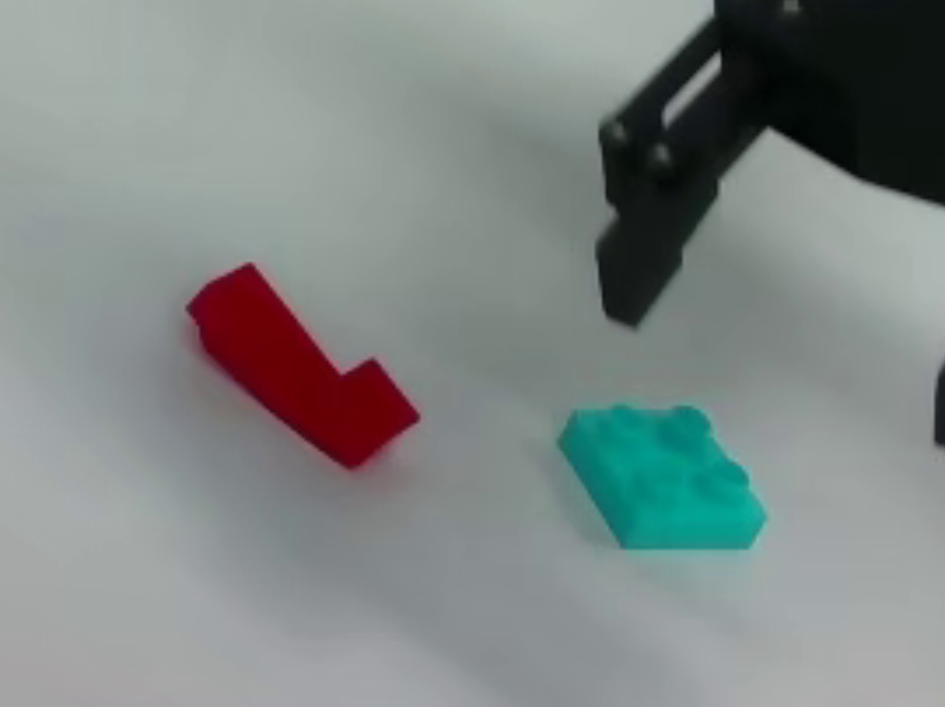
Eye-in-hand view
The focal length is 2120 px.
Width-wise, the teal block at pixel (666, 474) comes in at 35 mm.
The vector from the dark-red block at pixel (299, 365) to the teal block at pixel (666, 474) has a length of 78 mm.
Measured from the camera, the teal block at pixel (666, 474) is 430 mm away.
